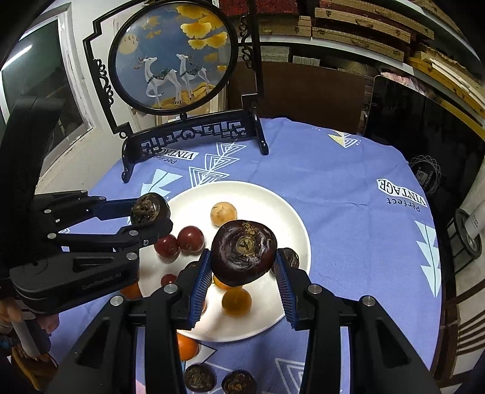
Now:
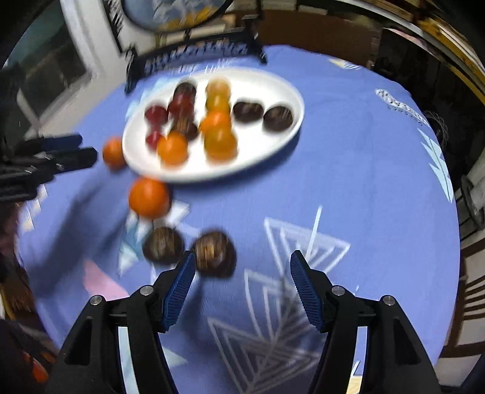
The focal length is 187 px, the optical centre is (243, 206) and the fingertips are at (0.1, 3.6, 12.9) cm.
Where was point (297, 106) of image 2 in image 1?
[304, 242]
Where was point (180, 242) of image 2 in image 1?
[212, 377]
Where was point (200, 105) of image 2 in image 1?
[206, 229]
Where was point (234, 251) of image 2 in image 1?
[255, 383]
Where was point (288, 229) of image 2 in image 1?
[294, 365]
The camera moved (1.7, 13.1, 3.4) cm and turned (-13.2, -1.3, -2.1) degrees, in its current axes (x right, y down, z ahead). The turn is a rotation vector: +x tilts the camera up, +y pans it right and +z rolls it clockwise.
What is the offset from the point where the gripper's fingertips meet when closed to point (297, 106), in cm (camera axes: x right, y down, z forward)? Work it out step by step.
In image 1: (304, 242)
Lens distortion: too large to triangulate
Estimated depth ≈ 21.3 cm
Right of the camera ≈ 7.1 cm
Down from the camera ≈ -13.1 cm
From the fingertips = (right, down, depth) − fingertips = (7.1, -13.1, 21.3) − (0.1, 3.6, 12.9) = (7.0, -16.7, 8.4) cm
Between the fingers? no
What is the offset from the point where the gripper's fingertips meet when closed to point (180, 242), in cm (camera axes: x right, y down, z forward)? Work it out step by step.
In image 1: (212, 377)
Lens distortion: too large to triangulate
Estimated depth ≈ 16.3 cm
Right of the camera ≈ -5.8 cm
Down from the camera ≈ 3.3 cm
From the fingertips = (right, down, depth) − fingertips = (-5.8, 3.3, 16.3) − (0.1, 3.6, 12.9) = (-5.9, -0.3, 3.4) cm
Between the fingers? no
